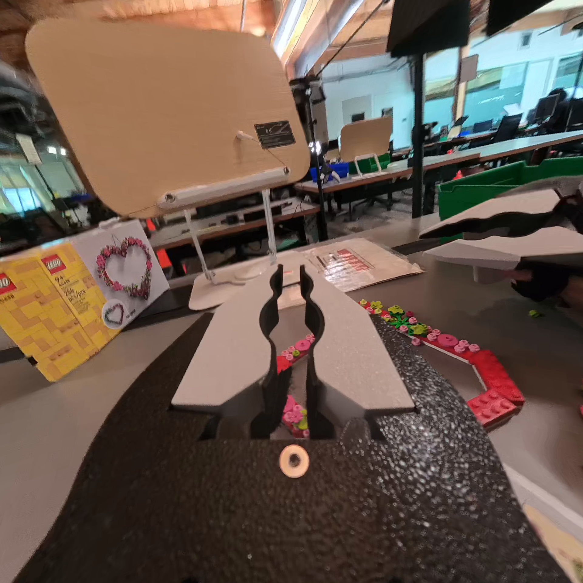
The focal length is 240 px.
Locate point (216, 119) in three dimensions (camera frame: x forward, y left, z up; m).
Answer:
(0.371, 0.115, 0.261)

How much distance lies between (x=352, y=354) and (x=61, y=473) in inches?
10.20

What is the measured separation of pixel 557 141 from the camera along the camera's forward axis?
6.066 feet

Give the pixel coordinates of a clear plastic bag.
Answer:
(356,265)

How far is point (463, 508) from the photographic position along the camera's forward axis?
44 mm

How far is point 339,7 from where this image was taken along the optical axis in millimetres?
3219

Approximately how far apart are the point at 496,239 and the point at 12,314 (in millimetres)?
465

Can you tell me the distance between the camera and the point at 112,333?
14.08 inches

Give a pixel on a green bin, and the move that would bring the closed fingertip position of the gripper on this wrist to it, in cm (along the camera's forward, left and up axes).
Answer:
(492, 186), offset (17.5, -26.9, 12.5)

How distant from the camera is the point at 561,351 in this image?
0.675 feet

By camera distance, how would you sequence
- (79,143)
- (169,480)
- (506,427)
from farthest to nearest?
(79,143) > (506,427) > (169,480)

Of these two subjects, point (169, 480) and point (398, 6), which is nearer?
point (169, 480)

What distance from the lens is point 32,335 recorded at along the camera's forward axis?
0.891ft

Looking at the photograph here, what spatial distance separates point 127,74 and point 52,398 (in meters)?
0.41

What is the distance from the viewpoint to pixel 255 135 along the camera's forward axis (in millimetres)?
402

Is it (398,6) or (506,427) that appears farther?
(398,6)

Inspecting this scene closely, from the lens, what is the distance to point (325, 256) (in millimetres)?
490

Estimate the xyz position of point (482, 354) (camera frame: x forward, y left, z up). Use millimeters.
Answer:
(205, -161, -53)

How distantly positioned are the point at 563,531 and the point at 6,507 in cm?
34.3
